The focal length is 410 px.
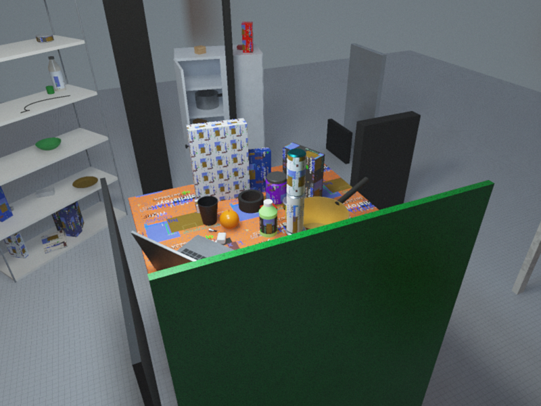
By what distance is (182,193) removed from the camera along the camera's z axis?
1717 mm

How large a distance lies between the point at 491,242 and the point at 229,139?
194.3 cm

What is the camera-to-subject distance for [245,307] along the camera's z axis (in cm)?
94.9

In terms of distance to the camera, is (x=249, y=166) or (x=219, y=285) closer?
(x=219, y=285)

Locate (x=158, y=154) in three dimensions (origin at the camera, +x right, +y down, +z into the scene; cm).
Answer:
(-77.7, -33.6, 286.9)

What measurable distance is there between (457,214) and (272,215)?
58.5cm

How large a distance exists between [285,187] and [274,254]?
0.73 m

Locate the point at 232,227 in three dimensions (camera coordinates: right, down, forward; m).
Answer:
(-0.135, 0.086, 1.483)

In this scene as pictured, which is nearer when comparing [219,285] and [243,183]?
[219,285]

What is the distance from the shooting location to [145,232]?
1496mm

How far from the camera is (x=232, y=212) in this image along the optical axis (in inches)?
58.35

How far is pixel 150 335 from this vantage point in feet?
6.66

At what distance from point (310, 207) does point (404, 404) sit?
84.8 cm

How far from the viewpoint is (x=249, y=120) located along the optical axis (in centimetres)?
293.1

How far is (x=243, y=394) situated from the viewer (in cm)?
112.1

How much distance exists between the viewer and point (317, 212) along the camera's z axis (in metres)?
1.50

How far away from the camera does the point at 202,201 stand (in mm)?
1526

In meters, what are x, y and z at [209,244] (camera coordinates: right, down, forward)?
(-0.209, 0.142, 1.414)

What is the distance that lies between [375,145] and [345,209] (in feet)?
4.20

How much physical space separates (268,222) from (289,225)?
0.559 ft

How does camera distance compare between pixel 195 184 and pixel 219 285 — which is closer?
pixel 219 285
